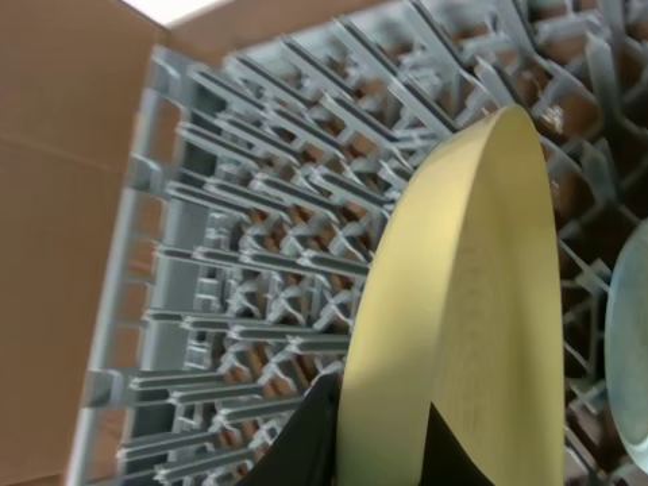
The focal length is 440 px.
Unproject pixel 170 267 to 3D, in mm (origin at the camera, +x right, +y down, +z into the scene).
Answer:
(-144, 24, 434)

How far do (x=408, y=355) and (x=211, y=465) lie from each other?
365 mm

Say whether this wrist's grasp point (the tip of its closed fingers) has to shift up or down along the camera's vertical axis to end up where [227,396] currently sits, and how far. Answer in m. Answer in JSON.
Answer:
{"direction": "down", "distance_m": 0.098}

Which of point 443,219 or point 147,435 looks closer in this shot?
point 443,219

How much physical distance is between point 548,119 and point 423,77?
10.4 centimetres

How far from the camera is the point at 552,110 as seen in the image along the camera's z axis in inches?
10.76

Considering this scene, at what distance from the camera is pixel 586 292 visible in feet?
0.778

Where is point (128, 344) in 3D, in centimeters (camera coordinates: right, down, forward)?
(-17.3, 9.1, 41.1)

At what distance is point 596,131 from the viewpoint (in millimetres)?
251

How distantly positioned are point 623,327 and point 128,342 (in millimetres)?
387

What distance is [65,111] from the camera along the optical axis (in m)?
0.560

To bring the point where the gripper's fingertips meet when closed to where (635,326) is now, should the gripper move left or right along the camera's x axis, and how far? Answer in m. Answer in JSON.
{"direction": "right", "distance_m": 0.110}

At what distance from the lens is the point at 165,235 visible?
0.434 m

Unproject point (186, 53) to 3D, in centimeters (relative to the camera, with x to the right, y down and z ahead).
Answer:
(-17.9, -25.1, 59.8)

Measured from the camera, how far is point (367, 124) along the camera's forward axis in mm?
335

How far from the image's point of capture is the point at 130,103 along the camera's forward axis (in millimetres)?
623

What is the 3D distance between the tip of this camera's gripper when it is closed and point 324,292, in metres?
0.259

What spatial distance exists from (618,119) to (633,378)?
164mm

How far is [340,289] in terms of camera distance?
346mm

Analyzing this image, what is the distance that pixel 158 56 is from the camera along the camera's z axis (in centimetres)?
42.9

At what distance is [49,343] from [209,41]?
0.415m

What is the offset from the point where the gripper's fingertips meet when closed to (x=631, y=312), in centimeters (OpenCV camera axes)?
(11.2, -0.6, 6.5)

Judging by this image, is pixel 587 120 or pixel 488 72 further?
pixel 587 120

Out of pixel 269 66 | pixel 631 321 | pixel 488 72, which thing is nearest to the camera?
pixel 631 321

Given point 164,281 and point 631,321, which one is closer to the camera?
point 631,321

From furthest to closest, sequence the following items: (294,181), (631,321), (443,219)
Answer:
(294,181)
(631,321)
(443,219)

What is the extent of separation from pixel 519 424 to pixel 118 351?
1.126ft
